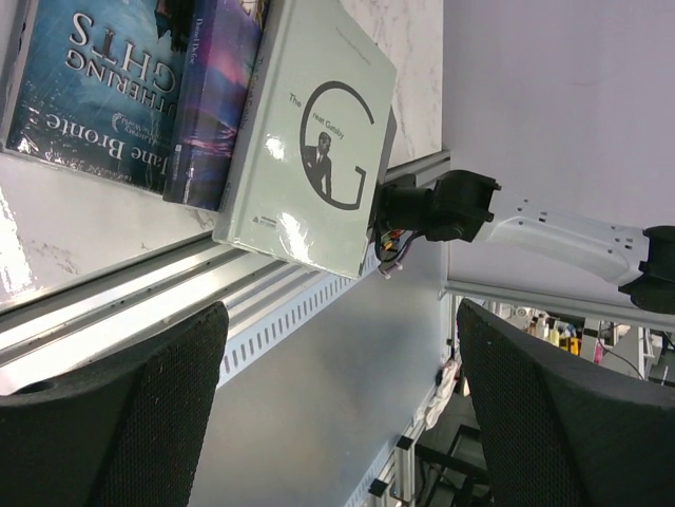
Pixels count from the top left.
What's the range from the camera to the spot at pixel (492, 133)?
~78.5 cm.
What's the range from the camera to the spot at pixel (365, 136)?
~37.9 cm.
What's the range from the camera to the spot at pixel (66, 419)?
~6.4 cm.
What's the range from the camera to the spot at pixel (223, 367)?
~37.3 cm.
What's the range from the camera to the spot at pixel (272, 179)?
~29.8 cm.
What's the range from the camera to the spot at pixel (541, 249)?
~51.8 cm.
